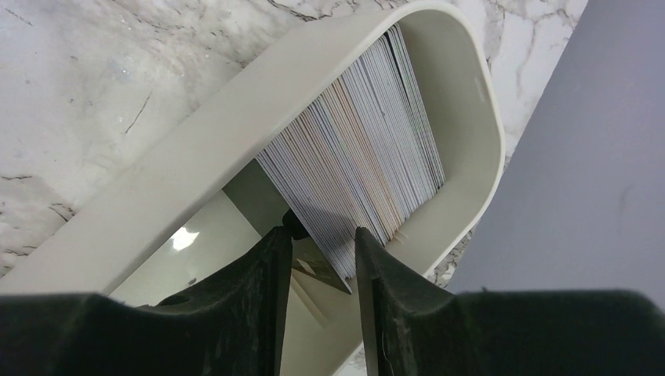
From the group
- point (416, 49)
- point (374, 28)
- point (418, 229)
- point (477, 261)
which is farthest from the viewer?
point (477, 261)

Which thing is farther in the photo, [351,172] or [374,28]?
[351,172]

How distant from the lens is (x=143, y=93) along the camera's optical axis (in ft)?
0.457

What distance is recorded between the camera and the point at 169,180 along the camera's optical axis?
0.114 m

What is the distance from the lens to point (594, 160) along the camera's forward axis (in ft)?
0.921

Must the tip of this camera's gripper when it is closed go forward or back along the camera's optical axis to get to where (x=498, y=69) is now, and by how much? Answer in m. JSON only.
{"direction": "forward", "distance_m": 0.101}

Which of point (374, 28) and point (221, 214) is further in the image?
point (221, 214)

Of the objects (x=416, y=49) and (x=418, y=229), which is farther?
(x=418, y=229)

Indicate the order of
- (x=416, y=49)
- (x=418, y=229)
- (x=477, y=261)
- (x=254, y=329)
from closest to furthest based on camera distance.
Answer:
1. (x=254, y=329)
2. (x=416, y=49)
3. (x=418, y=229)
4. (x=477, y=261)

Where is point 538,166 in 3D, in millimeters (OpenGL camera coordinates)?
(188, 22, -311)

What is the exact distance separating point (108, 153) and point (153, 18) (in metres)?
0.058

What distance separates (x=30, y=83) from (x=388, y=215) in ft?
0.478

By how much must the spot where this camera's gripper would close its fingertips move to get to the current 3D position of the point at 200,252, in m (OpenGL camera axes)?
(-0.065, -0.014, -0.027)

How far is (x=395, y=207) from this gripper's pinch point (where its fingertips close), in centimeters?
3.5

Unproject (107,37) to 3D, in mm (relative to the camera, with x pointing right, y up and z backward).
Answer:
(-86, 58, -127)

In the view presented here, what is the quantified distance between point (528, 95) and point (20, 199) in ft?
1.083

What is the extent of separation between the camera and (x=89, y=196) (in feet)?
0.464

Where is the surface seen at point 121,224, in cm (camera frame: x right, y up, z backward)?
(-7.1, -1.2, -11.2)

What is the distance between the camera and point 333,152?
0.421 feet

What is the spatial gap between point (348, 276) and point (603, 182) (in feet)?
0.806

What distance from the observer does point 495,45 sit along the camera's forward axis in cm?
24.0

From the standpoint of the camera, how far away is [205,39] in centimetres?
14.4

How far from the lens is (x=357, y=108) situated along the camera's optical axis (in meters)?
0.127

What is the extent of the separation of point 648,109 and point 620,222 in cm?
9.0

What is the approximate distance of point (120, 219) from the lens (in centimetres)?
11.5

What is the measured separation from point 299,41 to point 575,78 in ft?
0.929

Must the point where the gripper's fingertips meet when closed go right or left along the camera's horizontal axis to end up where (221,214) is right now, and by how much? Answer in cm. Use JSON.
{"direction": "left", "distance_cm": 5.3}
